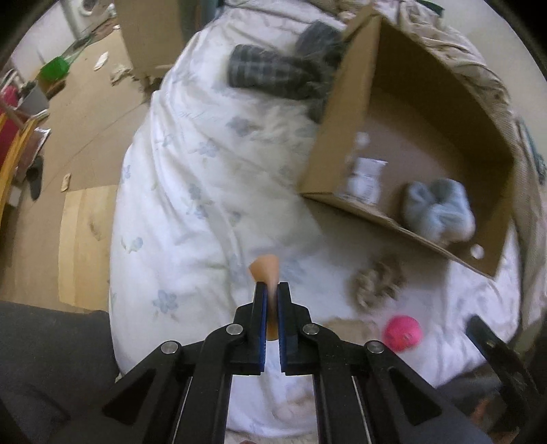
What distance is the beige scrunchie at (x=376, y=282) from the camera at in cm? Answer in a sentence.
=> The beige scrunchie at (x=376, y=282) appears at a camera distance of 19 cm.
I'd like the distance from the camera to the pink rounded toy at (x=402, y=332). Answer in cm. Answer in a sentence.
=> Judging by eye, the pink rounded toy at (x=402, y=332) is 18 cm from the camera.
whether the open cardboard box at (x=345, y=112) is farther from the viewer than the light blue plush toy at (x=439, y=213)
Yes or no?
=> No
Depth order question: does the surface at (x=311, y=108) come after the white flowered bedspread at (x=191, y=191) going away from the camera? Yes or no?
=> Yes
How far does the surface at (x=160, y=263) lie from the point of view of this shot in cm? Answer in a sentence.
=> The surface at (x=160, y=263) is at a depth of 17 cm.
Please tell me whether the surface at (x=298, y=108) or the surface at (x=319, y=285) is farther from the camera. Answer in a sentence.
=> For the surface at (x=298, y=108) versus the surface at (x=319, y=285), the deeper object is the surface at (x=298, y=108).
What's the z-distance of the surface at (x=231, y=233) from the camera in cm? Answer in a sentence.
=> The surface at (x=231, y=233) lies at roughly 18 cm from the camera.
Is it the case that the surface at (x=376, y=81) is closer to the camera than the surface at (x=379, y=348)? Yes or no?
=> No
